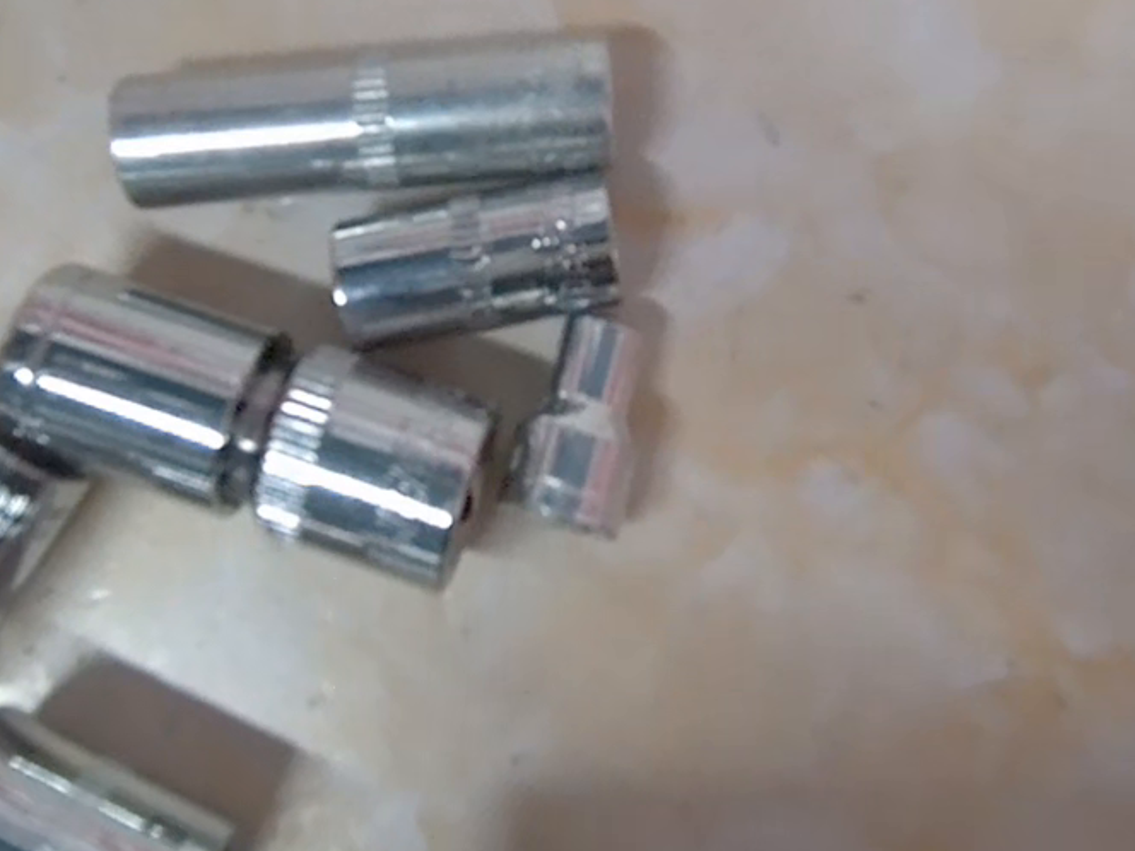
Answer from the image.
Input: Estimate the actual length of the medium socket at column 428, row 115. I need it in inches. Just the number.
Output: 1.8
